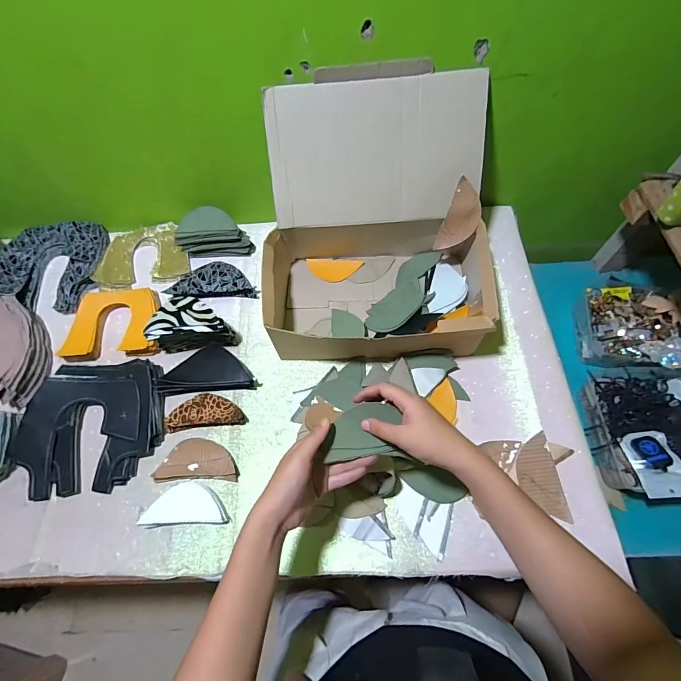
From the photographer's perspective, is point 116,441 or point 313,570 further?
point 116,441

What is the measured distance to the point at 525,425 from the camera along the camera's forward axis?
519 mm

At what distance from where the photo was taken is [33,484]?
52.0 centimetres

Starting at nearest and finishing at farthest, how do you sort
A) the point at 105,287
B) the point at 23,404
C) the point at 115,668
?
the point at 23,404, the point at 105,287, the point at 115,668

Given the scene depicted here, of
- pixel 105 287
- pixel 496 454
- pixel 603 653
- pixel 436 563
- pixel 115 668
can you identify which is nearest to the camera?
pixel 603 653

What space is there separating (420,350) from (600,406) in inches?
12.81

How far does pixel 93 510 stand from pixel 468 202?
0.705m

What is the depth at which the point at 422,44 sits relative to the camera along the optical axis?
1.517 ft

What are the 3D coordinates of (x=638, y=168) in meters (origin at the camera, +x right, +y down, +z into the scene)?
(0.507, -0.293, 0.622)

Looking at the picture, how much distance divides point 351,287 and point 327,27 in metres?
0.356

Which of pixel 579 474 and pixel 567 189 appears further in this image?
pixel 567 189

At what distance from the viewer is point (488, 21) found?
45.3cm

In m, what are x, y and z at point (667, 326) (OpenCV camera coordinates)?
(0.576, -0.024, 0.642)

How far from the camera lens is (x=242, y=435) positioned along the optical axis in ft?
1.804

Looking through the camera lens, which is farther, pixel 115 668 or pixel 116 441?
pixel 115 668

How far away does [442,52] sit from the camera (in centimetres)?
47.5

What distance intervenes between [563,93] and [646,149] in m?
0.189

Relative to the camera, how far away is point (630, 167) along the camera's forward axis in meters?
0.622

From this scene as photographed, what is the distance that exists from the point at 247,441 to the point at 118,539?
208 mm

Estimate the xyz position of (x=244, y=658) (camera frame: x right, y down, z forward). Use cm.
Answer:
(-8.0, 26.3, 30.2)

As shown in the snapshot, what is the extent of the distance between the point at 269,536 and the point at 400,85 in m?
0.582

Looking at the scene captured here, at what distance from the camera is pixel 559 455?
0.494 m

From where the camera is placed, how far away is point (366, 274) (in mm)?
658
